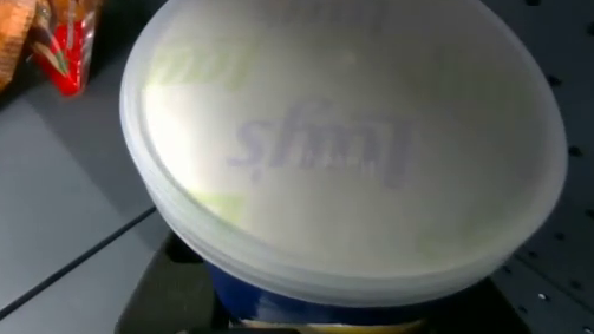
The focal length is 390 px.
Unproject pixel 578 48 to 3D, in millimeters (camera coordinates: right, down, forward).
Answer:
(114, -48, 166)

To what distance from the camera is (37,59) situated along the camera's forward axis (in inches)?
13.90

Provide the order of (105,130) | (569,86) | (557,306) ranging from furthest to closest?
(105,130) → (557,306) → (569,86)

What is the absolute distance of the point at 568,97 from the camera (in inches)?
7.09

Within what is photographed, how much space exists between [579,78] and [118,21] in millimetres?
429

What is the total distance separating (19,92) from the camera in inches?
13.91

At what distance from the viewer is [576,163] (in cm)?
19.3

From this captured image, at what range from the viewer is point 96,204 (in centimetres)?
29.6

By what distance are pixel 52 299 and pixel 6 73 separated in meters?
0.21

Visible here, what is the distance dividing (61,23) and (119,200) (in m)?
0.17

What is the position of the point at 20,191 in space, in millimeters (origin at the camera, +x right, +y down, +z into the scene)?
(-223, 20, 294)

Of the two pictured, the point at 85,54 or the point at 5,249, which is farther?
the point at 85,54

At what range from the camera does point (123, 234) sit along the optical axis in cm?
28.4

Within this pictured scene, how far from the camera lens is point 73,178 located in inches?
12.07

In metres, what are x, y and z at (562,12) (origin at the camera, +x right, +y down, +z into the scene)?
(0.106, -0.062, 0.161)

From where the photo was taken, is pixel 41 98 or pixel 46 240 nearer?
pixel 46 240

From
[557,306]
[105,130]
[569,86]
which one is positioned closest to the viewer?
[569,86]

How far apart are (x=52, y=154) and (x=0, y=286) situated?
115 mm

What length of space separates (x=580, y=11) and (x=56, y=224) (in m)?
0.34

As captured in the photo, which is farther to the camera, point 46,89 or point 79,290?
point 46,89

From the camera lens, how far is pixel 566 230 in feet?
0.71

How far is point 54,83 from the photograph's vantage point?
0.36 meters

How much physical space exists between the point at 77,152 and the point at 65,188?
0.04 metres
